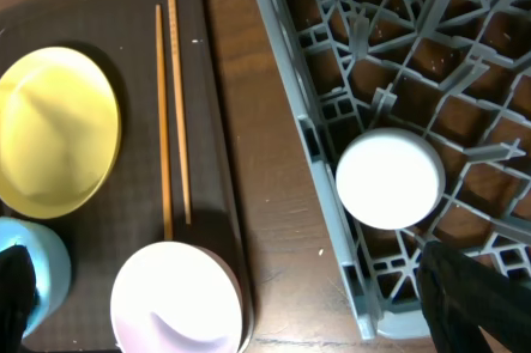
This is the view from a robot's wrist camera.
do i go right to grab the small white cup seen at 390,177?
A. Yes
B. No
A

